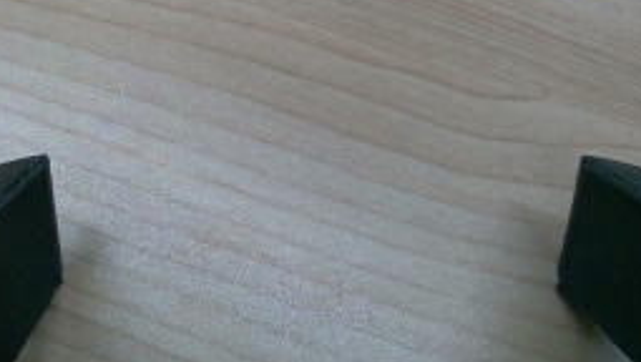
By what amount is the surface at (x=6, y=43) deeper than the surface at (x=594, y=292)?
2.8 centimetres
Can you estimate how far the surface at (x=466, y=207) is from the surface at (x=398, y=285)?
2.1 centimetres
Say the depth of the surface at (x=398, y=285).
10.1 centimetres
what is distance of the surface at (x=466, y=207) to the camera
10.8 centimetres
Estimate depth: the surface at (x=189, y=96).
11.2 centimetres
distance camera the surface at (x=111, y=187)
10.2 centimetres
